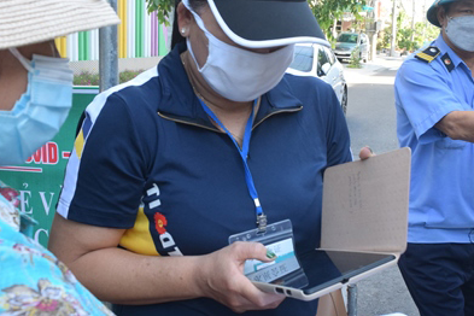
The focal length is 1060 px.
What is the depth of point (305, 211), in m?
1.52
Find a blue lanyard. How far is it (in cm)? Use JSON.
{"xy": [244, 157], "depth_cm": 148.9}
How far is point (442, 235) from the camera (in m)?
2.06
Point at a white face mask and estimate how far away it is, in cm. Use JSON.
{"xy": [240, 66], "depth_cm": 150.3}
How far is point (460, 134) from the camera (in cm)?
202.1
